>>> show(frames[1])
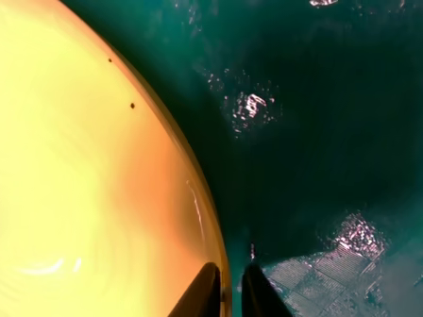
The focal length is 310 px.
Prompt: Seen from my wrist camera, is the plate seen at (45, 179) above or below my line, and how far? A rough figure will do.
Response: Up by 2 cm

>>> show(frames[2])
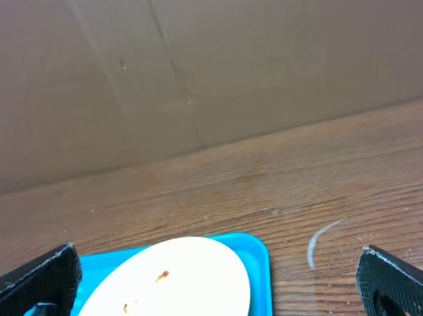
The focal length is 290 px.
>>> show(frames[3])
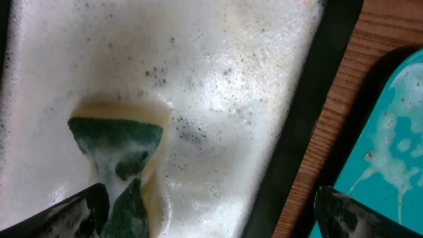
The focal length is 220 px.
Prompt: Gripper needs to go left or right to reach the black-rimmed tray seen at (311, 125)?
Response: Right

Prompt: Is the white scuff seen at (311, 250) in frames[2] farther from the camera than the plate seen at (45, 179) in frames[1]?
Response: Yes

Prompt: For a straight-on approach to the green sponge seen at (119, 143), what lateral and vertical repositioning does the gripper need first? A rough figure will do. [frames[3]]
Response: Left by 5 cm; up by 1 cm

